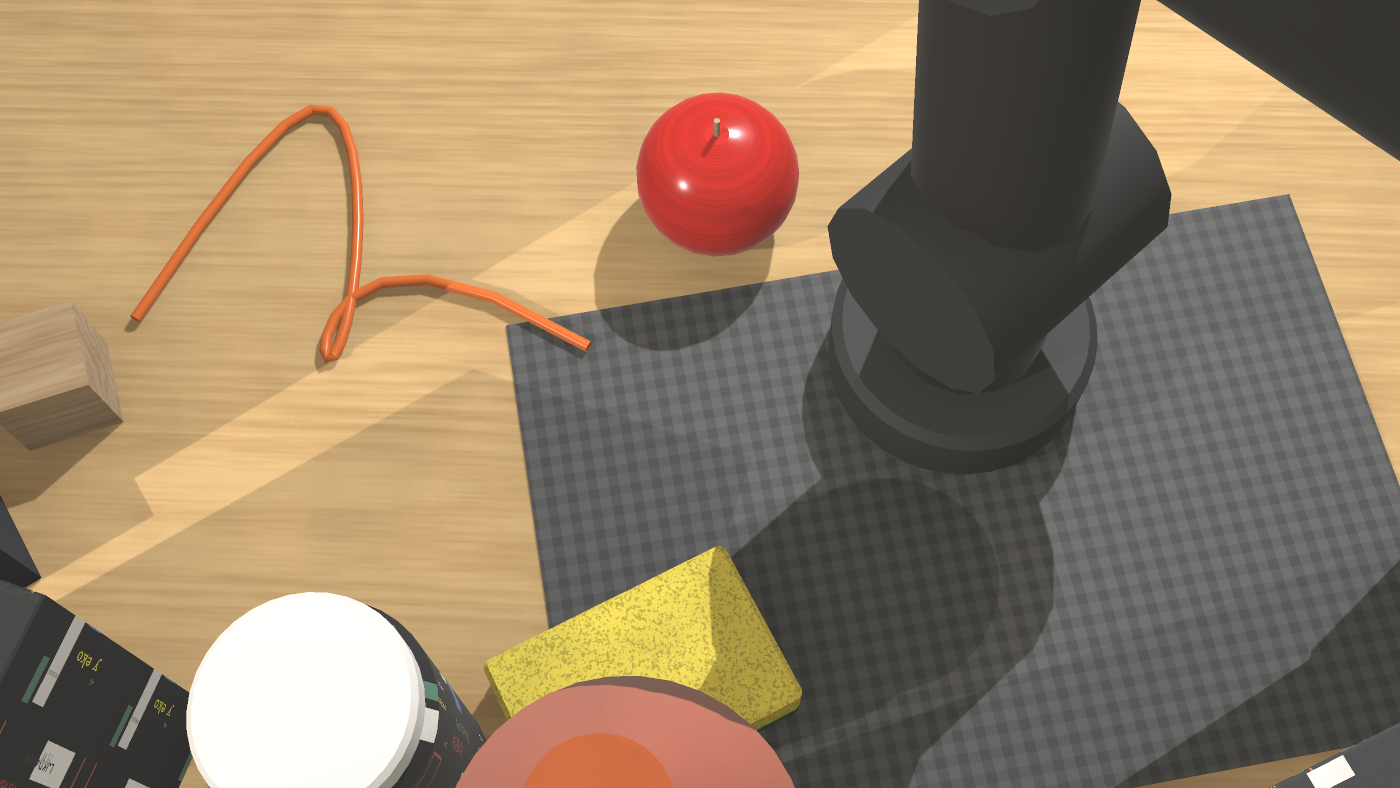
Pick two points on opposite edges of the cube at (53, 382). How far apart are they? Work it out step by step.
Physical span ≈ 5.5 cm
Endpoints: (32, 312), (70, 438)
Span in the image = √((70 - 32)² + (438 - 312)²) = 132 px
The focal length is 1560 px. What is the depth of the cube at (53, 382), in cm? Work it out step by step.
Distance = focal length × physical span / span in the image = 1560 × 5.5 / 132 = 65.0 cm
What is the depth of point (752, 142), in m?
0.641
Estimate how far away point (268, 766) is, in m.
0.463
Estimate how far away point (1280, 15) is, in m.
0.415
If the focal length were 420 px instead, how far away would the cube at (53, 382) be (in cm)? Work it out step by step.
Distance = focal length × physical span / span in the image = 420 × 5.5 / 132 = 17.5 cm
